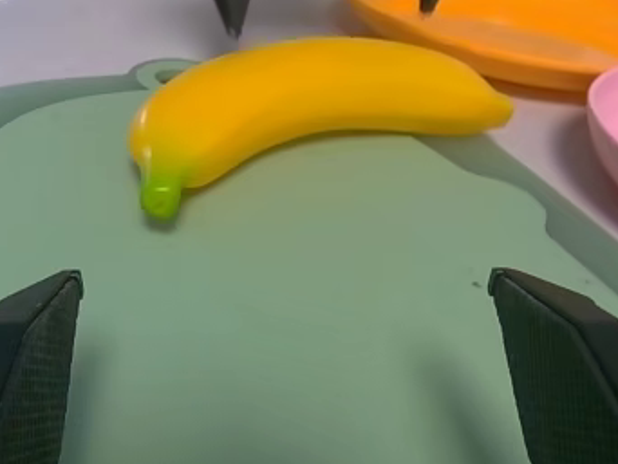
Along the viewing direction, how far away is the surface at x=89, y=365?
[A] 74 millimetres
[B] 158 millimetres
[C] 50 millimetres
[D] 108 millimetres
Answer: B
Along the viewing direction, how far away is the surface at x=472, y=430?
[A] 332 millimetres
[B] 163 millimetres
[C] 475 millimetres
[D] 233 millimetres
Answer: B
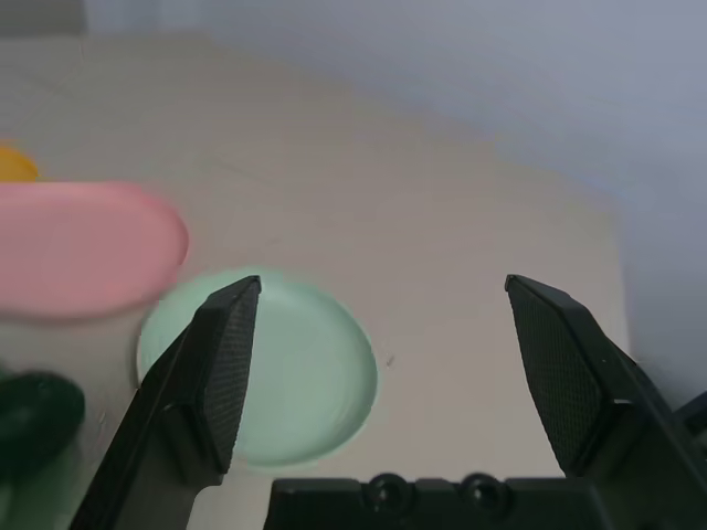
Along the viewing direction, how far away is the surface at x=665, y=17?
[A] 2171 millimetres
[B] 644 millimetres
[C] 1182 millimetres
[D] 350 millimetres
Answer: B
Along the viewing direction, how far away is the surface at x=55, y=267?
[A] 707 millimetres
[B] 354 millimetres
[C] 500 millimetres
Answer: B
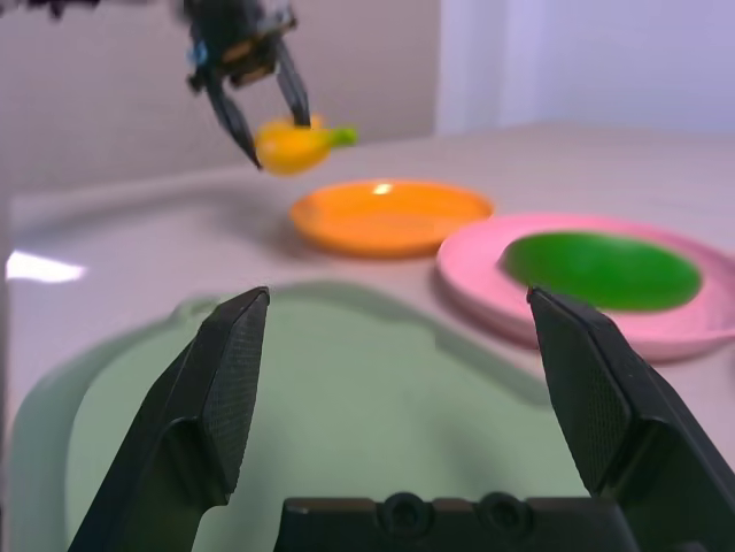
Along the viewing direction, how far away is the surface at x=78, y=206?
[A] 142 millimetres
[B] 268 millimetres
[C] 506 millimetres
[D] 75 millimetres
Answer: C
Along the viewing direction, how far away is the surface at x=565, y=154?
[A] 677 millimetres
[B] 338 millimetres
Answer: A
